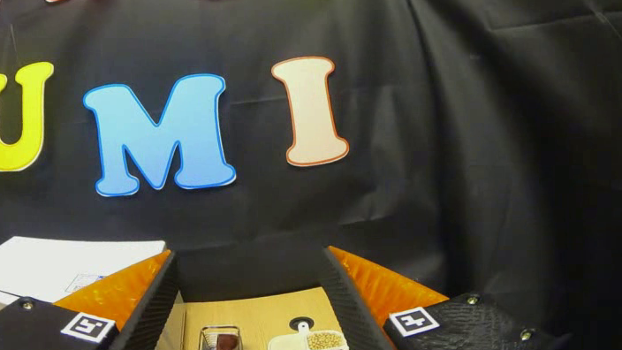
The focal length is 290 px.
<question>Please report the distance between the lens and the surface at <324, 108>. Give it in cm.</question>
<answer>69</answer>
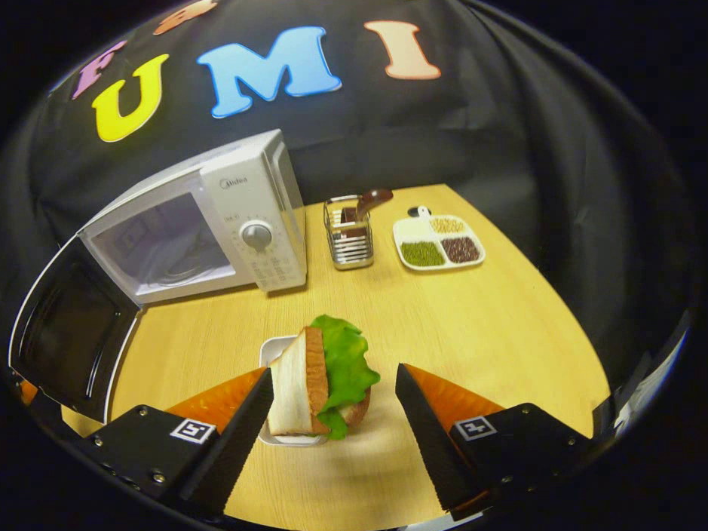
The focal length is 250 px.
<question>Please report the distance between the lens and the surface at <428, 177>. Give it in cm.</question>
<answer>61</answer>
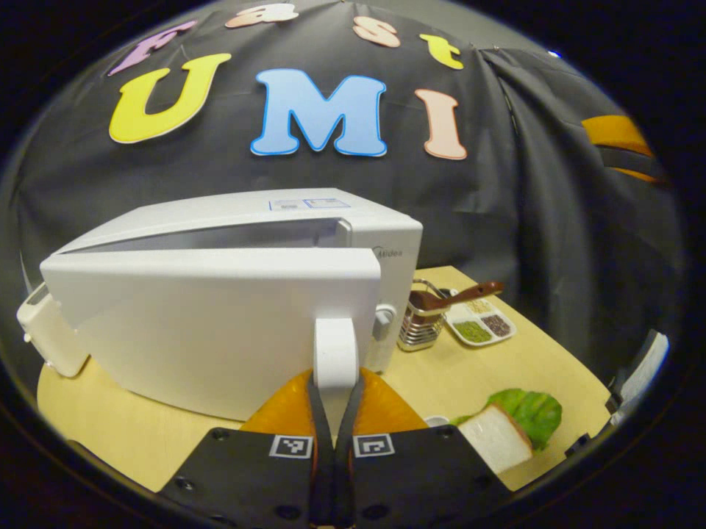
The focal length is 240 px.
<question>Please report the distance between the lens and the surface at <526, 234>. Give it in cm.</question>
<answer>74</answer>
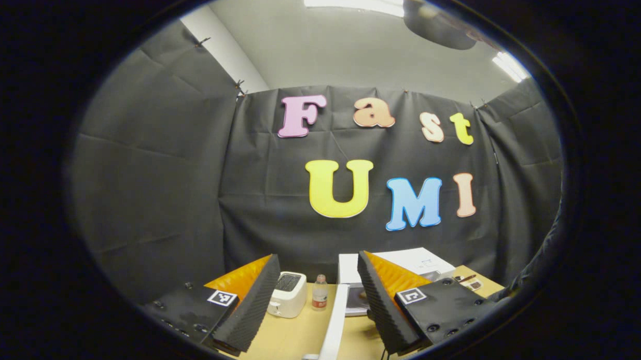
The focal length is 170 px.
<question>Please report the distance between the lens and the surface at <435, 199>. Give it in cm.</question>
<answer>79</answer>
